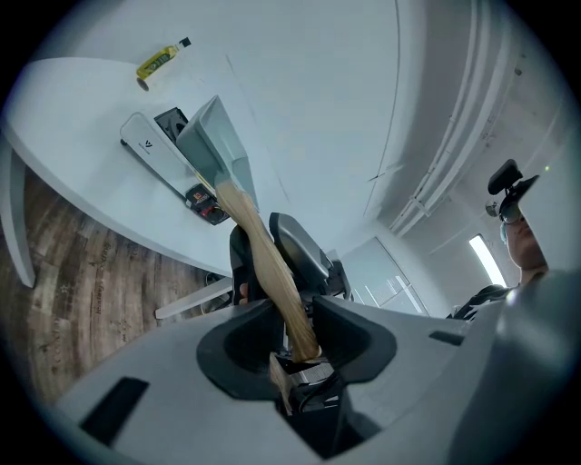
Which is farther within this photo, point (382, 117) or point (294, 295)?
point (382, 117)

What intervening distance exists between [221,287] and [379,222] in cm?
284.3

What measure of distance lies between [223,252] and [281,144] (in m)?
0.70

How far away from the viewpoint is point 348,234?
244.7cm

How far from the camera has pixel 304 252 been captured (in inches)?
4.10

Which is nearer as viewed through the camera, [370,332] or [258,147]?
[370,332]

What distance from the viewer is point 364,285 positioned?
210.7 centimetres

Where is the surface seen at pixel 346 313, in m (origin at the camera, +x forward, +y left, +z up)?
(0.074, -0.034, -0.050)

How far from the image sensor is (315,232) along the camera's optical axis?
181.0cm

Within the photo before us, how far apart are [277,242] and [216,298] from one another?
155.2 centimetres

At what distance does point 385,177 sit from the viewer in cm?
150.8

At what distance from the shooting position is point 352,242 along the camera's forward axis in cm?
246.0

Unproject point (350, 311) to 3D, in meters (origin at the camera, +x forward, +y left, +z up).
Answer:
(0.075, -0.037, -0.050)

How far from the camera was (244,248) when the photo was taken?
10.9 centimetres

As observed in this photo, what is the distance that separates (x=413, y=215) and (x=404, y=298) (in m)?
1.39

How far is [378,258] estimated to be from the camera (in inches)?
87.13

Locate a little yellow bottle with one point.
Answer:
[162,61]

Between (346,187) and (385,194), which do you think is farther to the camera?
(385,194)
